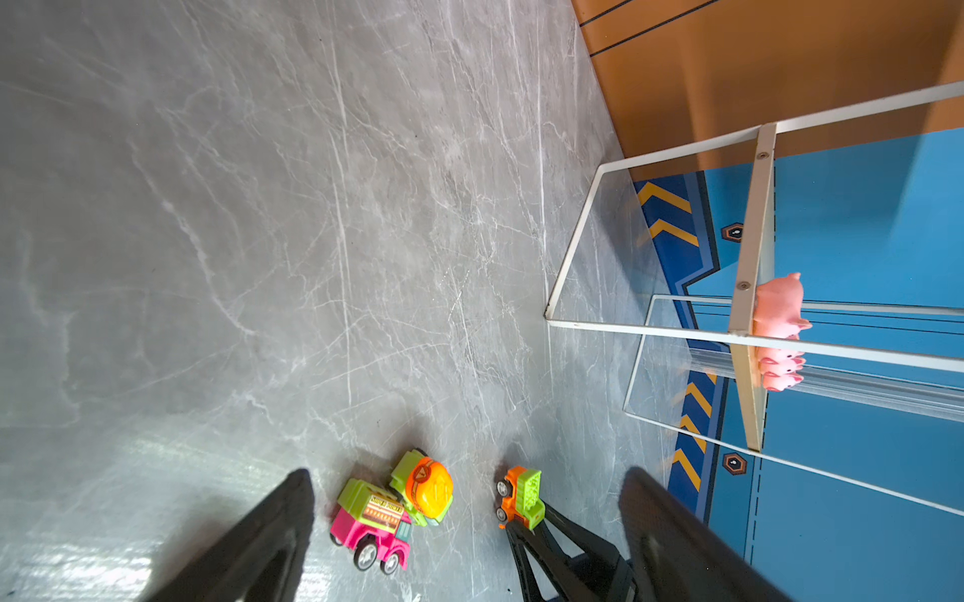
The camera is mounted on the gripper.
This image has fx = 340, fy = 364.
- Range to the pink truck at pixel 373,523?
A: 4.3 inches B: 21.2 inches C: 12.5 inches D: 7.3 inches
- D
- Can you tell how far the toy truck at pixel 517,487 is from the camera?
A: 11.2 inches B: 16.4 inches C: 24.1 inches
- A
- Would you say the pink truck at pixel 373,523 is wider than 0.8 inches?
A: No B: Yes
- B
